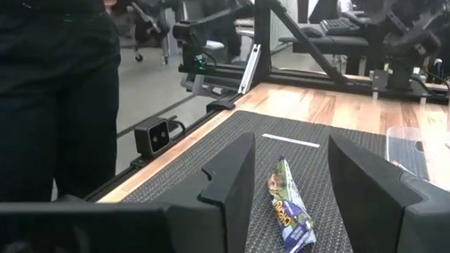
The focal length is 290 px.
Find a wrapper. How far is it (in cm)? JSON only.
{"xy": [294, 220], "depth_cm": 29.9}
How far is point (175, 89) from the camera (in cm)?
340.6
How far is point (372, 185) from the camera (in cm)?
7.1
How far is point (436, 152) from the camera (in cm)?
47.9
